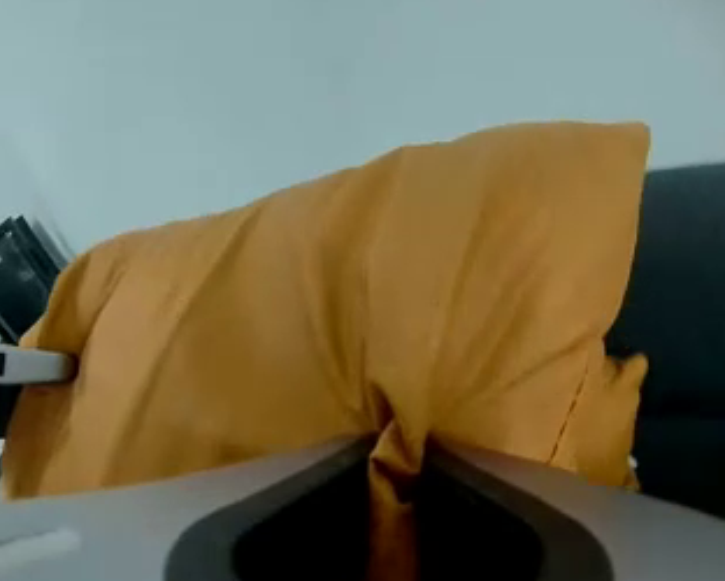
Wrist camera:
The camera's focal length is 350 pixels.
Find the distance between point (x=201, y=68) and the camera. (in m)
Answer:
0.496
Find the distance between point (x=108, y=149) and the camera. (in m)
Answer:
0.724
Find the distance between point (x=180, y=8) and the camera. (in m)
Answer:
0.451
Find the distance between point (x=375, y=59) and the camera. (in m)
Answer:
0.383
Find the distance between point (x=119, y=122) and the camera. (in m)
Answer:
0.643
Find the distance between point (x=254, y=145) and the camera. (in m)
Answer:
0.528
